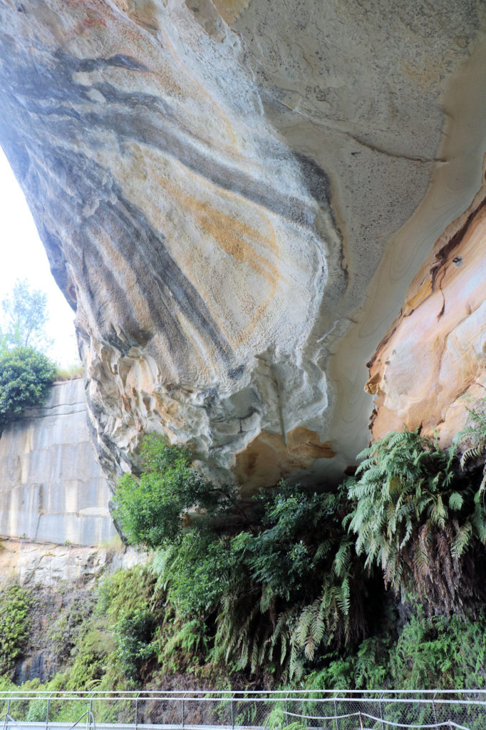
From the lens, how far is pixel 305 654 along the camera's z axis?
651 cm

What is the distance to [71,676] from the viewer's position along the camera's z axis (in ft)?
33.8

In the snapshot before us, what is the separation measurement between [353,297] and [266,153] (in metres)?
1.97

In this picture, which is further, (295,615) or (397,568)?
(295,615)

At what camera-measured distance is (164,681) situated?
8.30 meters

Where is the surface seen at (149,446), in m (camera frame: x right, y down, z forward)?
(-1.55, 1.35, 8.41)

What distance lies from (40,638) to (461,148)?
497 inches

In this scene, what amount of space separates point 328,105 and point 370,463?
3.67m

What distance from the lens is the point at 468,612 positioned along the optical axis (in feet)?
16.3

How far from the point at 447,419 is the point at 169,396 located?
160 inches

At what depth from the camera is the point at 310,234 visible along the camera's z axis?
5203 millimetres

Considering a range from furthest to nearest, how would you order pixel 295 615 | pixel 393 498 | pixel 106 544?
pixel 106 544, pixel 295 615, pixel 393 498

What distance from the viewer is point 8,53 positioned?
223 inches

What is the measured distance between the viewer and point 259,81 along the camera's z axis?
386 cm

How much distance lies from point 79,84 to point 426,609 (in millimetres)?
7132

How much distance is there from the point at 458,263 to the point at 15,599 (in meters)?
12.5

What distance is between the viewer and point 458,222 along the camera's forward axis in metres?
5.21

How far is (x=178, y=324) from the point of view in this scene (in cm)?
736

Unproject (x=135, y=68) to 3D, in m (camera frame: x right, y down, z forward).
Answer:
(-1.04, -2.87, 4.93)

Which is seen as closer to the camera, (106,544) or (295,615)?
(295,615)

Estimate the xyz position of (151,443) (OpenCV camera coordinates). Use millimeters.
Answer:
(-1530, 1304, 8508)

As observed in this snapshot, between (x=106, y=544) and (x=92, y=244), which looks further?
(x=106, y=544)

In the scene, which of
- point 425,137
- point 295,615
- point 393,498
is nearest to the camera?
point 425,137
